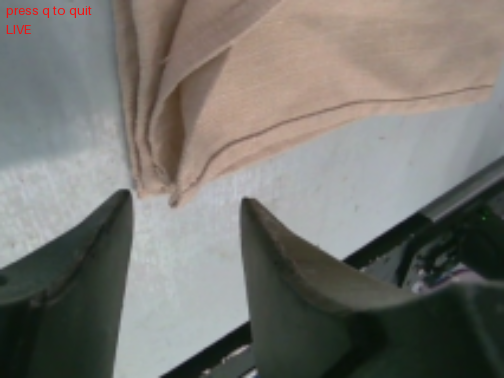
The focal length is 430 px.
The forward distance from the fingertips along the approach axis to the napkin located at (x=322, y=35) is 3.5 inches.
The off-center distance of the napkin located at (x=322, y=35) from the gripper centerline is 2.5 inches to the right.
